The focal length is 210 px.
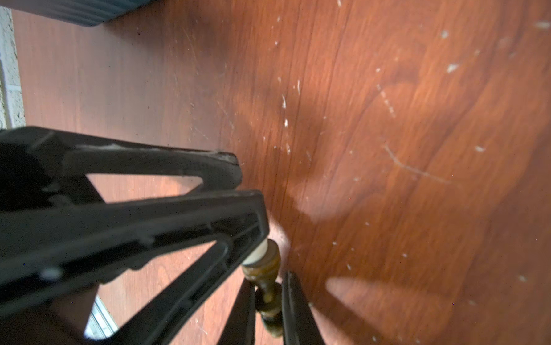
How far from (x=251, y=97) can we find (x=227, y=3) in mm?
42

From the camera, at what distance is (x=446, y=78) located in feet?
0.189

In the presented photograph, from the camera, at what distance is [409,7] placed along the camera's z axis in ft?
0.195

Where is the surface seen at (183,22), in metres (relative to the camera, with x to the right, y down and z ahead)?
(-0.051, -0.077, 0.112)

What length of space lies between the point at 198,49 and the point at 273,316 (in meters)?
0.128

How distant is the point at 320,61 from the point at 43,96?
17.20 inches

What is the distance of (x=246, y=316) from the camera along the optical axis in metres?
0.071

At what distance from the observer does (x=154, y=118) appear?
5.57 inches

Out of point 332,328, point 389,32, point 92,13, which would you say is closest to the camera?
point 389,32

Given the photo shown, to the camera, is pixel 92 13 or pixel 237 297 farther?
pixel 92 13

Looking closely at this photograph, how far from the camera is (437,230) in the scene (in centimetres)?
6.4

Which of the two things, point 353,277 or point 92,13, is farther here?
point 92,13

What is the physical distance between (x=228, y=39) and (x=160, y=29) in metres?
0.060

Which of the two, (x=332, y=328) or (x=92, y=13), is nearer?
(x=332, y=328)

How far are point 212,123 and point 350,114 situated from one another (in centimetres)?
7.1

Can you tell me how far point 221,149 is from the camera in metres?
0.110

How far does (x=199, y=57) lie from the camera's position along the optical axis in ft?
0.358

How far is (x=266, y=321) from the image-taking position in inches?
3.70

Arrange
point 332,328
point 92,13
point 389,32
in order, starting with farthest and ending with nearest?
point 92,13 → point 332,328 → point 389,32

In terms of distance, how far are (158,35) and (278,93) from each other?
9.7 cm

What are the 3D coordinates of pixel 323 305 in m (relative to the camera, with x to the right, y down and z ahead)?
(0.020, 0.052, 0.089)

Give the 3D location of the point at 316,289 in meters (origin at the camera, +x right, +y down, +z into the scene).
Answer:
(0.017, 0.046, 0.090)

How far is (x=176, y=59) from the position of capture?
121mm
